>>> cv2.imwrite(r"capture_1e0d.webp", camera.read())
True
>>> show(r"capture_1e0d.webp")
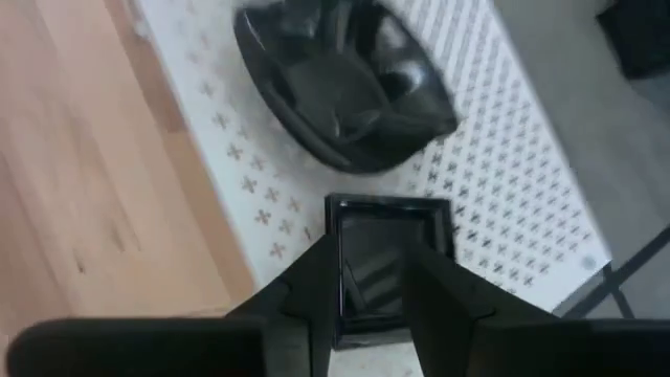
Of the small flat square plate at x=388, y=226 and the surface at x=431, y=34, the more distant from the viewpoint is the surface at x=431, y=34.
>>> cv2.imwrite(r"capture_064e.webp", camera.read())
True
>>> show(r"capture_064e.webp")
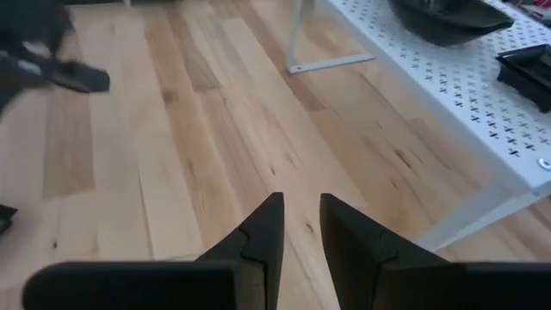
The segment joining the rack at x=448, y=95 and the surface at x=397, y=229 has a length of 14.6 cm.
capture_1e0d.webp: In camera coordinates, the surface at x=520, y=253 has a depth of 20.4 cm.
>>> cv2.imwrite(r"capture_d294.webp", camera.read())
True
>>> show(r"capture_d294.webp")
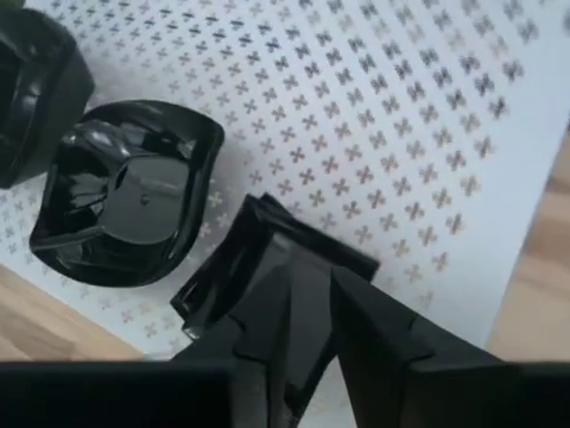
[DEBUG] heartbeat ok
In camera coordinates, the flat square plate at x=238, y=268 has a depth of 15.2 cm.
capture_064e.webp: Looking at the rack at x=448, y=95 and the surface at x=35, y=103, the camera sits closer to the rack at x=448, y=95.
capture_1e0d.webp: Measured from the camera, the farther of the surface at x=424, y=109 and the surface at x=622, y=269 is the surface at x=622, y=269.
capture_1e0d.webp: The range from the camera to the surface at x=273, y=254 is 15.2 cm.
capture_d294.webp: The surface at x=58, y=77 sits 18.5 cm from the camera.
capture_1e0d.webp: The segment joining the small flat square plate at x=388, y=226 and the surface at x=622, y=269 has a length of 204.7 cm.
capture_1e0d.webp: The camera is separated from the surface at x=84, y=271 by 23.9 cm.
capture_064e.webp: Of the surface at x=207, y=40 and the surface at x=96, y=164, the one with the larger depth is the surface at x=207, y=40.
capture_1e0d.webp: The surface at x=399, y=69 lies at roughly 17.1 cm from the camera.
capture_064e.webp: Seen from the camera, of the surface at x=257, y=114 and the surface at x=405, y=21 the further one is the surface at x=257, y=114.
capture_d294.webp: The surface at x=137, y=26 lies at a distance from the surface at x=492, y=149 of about 19.6 cm.
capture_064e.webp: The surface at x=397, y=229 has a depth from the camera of 29.1 cm.
